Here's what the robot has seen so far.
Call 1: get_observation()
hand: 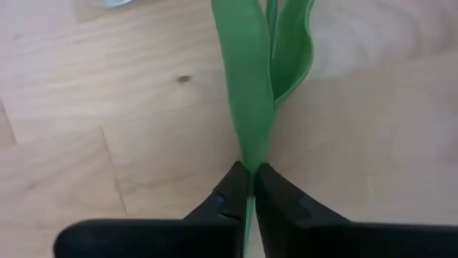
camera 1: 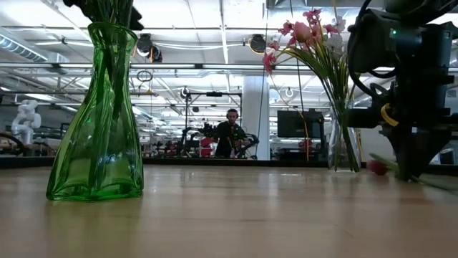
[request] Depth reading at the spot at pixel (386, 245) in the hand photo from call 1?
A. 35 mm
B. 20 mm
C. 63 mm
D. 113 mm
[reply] A. 35 mm
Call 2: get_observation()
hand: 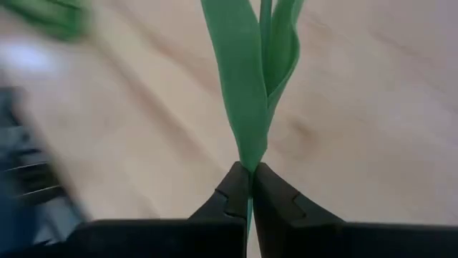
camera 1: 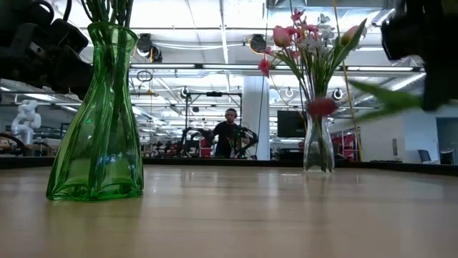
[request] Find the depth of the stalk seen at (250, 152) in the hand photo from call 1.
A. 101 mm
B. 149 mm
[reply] A. 101 mm
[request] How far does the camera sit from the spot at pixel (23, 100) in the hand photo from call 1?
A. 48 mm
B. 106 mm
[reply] B. 106 mm
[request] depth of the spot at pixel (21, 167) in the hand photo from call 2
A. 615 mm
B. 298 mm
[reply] B. 298 mm
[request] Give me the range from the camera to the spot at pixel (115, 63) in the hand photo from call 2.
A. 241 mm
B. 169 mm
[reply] A. 241 mm
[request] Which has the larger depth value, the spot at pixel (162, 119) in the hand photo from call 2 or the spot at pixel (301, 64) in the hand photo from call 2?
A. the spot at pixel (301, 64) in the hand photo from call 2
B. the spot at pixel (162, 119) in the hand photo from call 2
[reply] B. the spot at pixel (162, 119) in the hand photo from call 2
